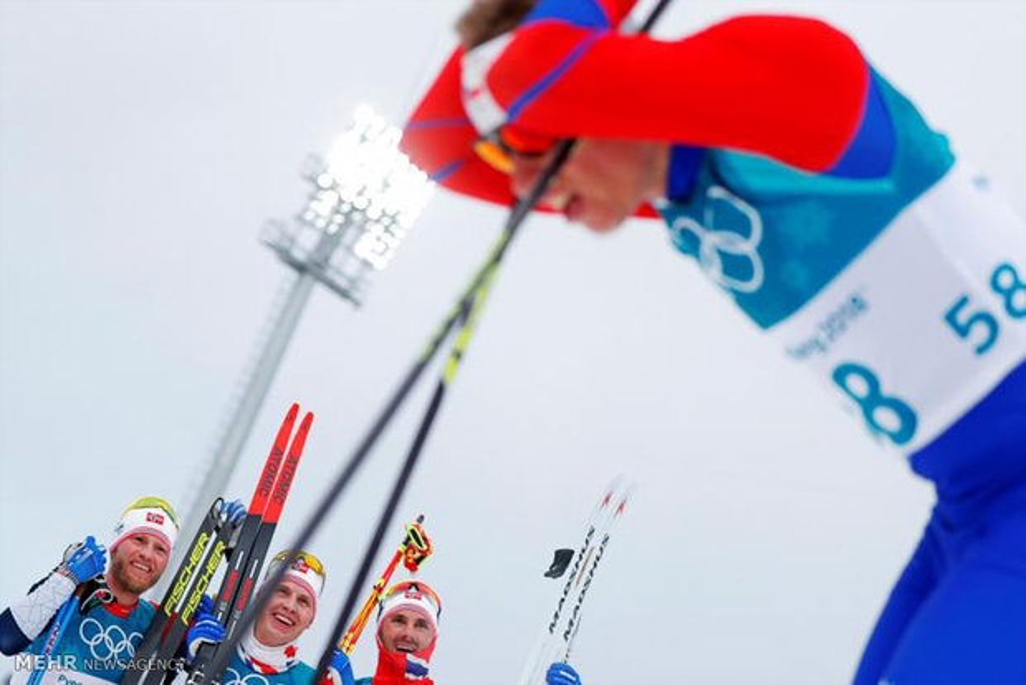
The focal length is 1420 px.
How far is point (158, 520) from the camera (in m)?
4.02
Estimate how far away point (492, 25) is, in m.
2.07
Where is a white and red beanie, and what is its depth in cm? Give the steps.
Position in the image: (148, 522)
Edges: (115, 526), (177, 518)
Apparent size = sqrt((177 - 115)^2 + (526 - 518)^2) = 63 px
Physical size: about 18.0 cm
Depth = focal length * physical size / apparent size = 1420 * 18.0 / 63 = 405.7 cm
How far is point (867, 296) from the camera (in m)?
2.02
